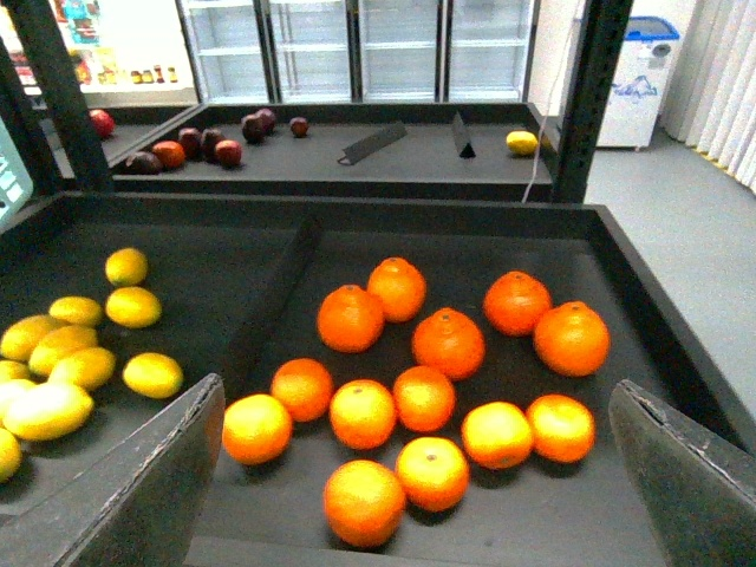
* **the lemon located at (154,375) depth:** 588 mm
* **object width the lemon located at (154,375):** 75 mm
